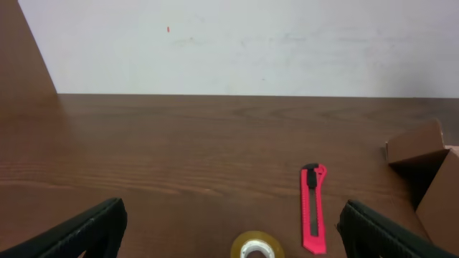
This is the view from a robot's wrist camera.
Distance of the box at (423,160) from the gripper fingertips? Reply in plain English. -> My estimate: 31.4 centimeters.
